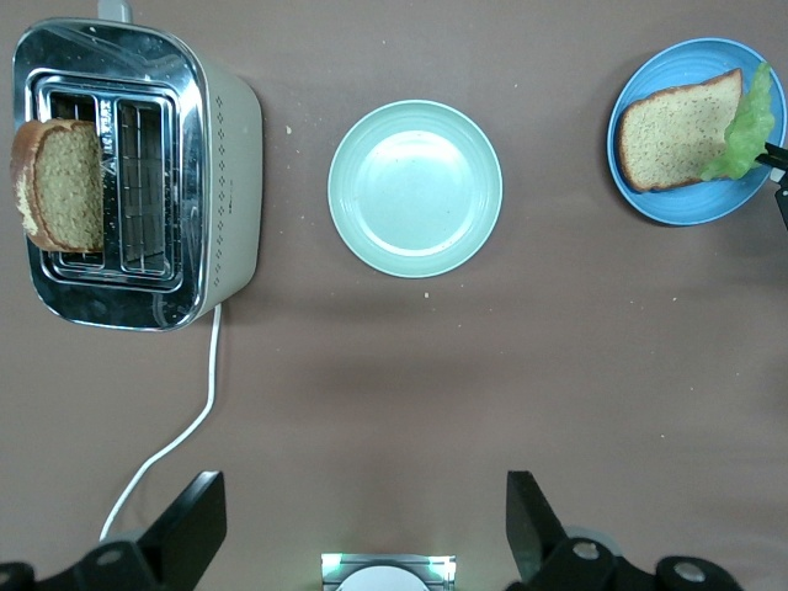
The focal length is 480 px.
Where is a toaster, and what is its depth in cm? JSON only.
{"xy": [179, 122], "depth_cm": 37.7}
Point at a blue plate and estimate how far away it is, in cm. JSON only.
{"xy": [691, 62], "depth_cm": 52.7}
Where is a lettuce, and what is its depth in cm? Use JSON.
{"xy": [747, 132], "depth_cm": 49.1}
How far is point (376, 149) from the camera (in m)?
0.550
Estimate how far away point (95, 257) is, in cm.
40.5
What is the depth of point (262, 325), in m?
0.608
